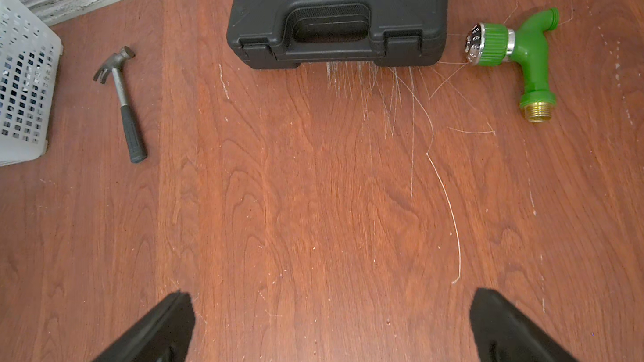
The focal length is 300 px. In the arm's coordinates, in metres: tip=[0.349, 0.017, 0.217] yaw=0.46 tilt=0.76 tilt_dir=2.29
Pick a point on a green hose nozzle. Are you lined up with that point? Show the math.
Green hose nozzle: pixel (514, 56)
Spot straight below the gripper: (388, 256)
Error right in the picture ≈ 0.132 m
Error up in the picture ≈ 0.180 m
Picture right, in the arm's axes = (cos(yaw), sin(yaw)) = (cos(0.46), sin(0.46)) = (0.896, 0.444)
Picture up, in the arm's axes = (-sin(yaw), cos(yaw)) = (-0.444, 0.896)
Move = error right × picture right + error up × picture up = 0.132 × (0.896, 0.444) + 0.180 × (-0.444, 0.896) = (0.038, 0.220) m
New position = tip + move = (0.349, 0.017) + (0.038, 0.220) = (0.387, 0.237) m
Length of the move = √(0.038² + 0.220²) = 0.223 m
Lined up (within 0.02 m)? 0.223 ≥ 0.02, so no
